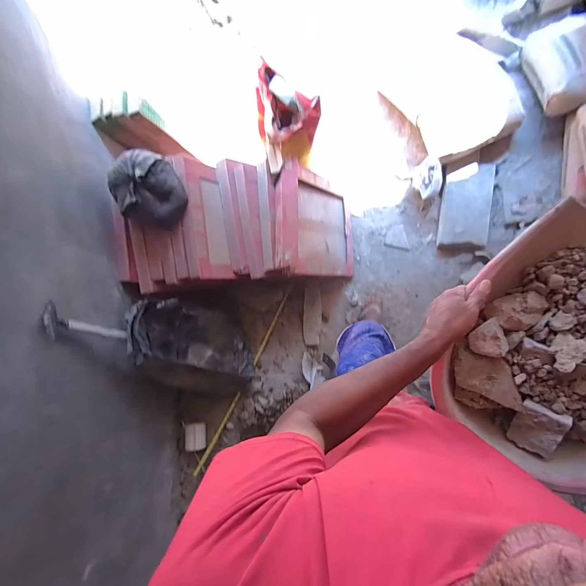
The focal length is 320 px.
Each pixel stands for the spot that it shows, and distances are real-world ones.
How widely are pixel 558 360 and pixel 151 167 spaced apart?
45.38 inches

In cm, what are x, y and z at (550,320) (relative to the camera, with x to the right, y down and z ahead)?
(44.5, 4.9, 51.5)

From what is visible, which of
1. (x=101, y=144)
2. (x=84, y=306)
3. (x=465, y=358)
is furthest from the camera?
(x=101, y=144)

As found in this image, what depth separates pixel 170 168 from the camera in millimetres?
1114

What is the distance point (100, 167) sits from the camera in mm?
1187

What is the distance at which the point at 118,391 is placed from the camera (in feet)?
3.873

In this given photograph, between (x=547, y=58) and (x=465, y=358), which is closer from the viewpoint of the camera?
(x=465, y=358)

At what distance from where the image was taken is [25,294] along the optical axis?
0.909 meters

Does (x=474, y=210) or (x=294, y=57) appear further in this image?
(x=294, y=57)

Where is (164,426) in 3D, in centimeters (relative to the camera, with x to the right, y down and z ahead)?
(-54.3, 58.2, 139.2)

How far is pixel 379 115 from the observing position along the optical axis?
4.999 feet

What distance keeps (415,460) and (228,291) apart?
114.5 centimetres

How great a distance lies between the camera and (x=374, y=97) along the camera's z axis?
4.990ft

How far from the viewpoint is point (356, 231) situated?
1497mm

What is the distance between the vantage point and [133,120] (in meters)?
1.205

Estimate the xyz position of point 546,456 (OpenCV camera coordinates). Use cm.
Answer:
(45.1, 29.2, 50.9)

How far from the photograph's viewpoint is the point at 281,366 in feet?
4.815

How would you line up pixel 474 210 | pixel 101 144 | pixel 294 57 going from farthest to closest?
pixel 294 57
pixel 474 210
pixel 101 144

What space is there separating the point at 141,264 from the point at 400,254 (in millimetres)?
1060

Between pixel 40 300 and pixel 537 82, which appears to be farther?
pixel 537 82

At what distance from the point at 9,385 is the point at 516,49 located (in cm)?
205.5

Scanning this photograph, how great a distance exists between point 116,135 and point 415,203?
3.884 feet

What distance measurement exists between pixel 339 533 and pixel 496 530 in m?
0.105
